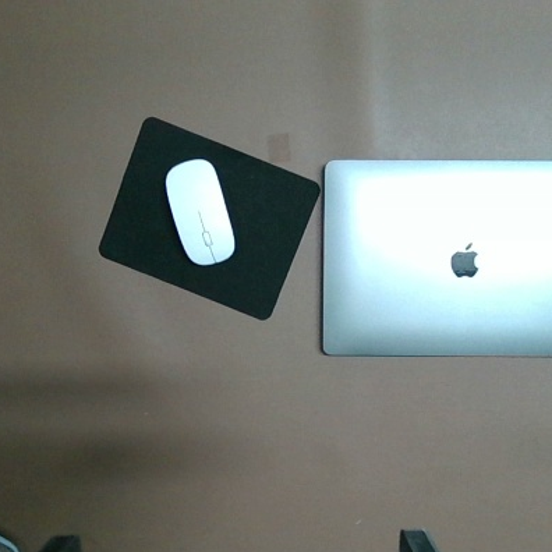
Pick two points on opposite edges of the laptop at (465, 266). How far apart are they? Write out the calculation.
Physical size ≈ 20.9 cm
Edge pixels: (465, 161), (465, 354)
Apparent size = 354 - 161 = 193 px
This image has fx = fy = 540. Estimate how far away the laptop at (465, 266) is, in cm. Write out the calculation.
Distance from the camera = focal length · physical size / apparent size = 540 · 20.9 / 193 = 58.5 cm
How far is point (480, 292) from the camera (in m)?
0.589
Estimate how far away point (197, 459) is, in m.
0.632
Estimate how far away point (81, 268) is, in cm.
60.7
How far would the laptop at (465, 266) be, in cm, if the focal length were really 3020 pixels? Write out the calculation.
Distance from the camera = focal length · physical size / apparent size = 3020 · 20.9 / 193 = 327.0 cm
